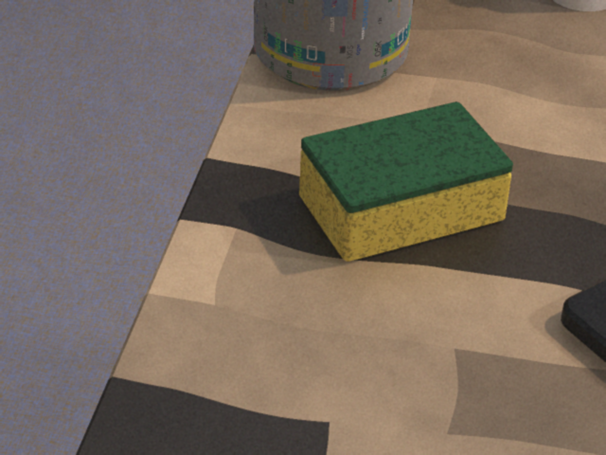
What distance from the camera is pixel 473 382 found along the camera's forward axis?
63.4cm

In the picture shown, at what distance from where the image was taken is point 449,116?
0.725 metres

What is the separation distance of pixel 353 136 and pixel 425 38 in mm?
161

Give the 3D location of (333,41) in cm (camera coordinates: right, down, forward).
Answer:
(1.7, -10.0, 77.6)

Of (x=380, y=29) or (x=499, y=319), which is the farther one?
(x=380, y=29)

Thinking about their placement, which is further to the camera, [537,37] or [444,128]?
[537,37]

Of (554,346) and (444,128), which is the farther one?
(444,128)

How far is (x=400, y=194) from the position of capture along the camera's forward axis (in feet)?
2.220

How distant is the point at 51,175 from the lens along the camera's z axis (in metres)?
1.944

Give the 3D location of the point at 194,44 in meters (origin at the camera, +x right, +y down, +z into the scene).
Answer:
(-0.165, -0.279, 2.203)

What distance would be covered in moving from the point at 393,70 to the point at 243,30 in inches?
57.15

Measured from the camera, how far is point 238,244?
27.59 inches

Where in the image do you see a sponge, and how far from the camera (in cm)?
(403,180), 68.3 cm

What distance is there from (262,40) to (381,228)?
6.61 inches

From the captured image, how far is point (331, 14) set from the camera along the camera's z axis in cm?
76.6

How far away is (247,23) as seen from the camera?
7.393 ft

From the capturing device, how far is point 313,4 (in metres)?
0.763

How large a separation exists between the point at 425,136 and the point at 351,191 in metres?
0.058
